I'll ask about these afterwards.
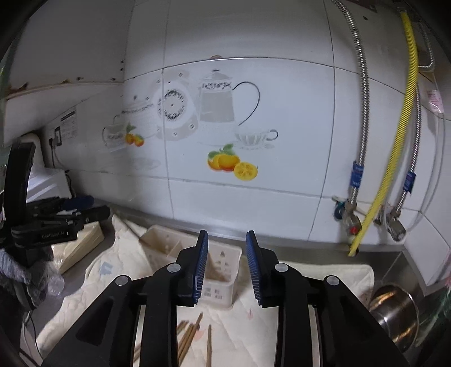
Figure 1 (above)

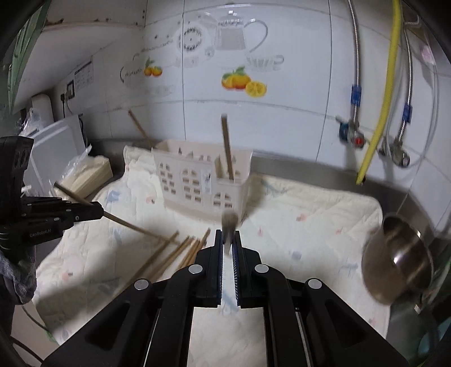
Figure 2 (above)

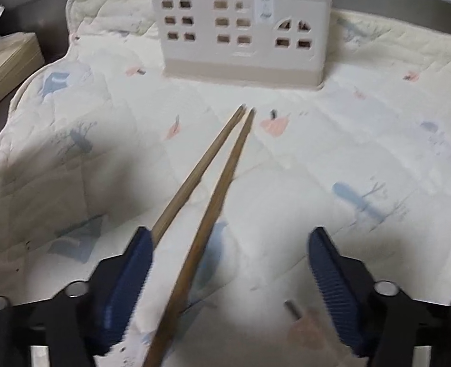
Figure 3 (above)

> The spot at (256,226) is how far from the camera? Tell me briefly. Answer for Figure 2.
354 mm or so.
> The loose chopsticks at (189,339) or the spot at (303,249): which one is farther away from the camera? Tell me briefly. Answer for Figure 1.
Farther: the spot at (303,249)
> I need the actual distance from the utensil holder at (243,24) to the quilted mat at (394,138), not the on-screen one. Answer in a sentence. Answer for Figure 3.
The distance is about 186 mm.
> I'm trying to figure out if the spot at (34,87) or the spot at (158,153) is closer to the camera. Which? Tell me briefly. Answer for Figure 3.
the spot at (158,153)
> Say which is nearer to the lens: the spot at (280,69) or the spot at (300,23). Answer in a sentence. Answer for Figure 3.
The spot at (300,23) is closer.
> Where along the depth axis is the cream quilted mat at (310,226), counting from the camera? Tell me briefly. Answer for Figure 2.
Looks like 346 mm.
